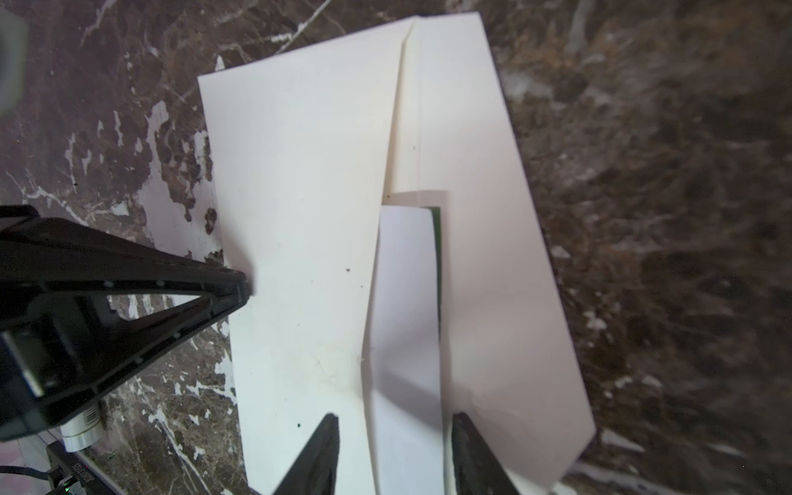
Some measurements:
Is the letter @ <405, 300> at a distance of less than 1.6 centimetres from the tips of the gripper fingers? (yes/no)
No
